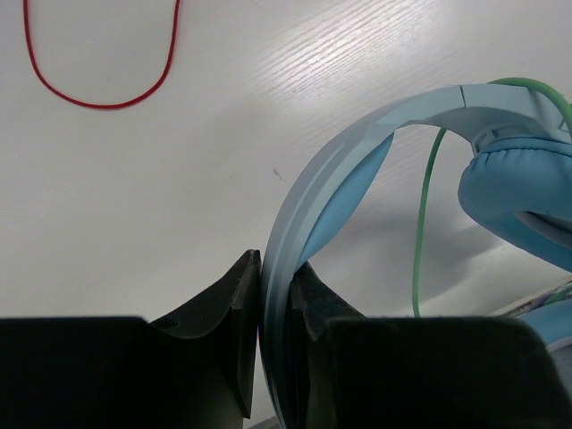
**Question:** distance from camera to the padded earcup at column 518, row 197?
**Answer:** Roughly 14.4 cm.

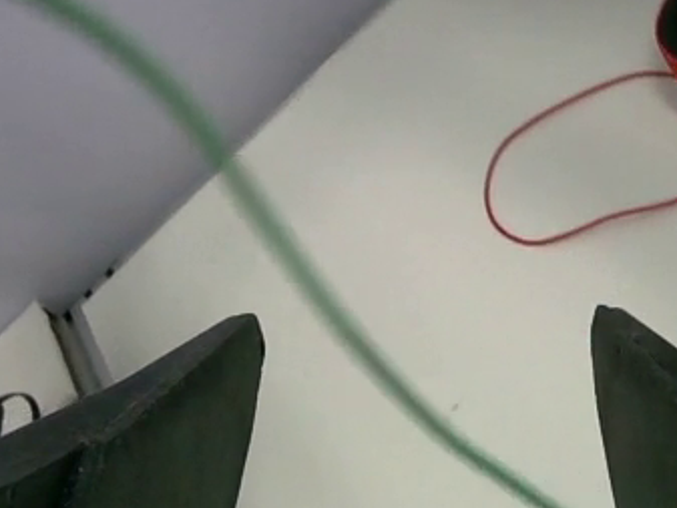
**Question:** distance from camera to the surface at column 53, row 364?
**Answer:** Roughly 76.8 cm.

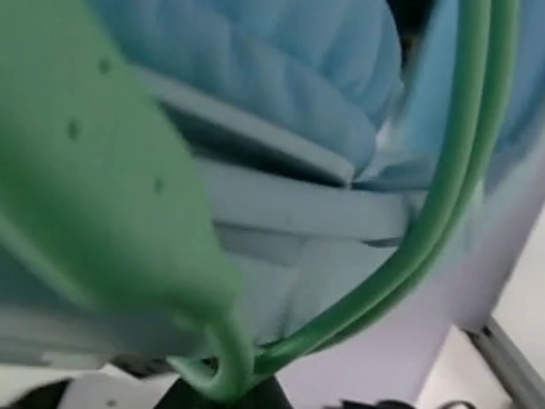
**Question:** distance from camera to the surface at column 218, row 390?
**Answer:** Roughly 10.5 cm.

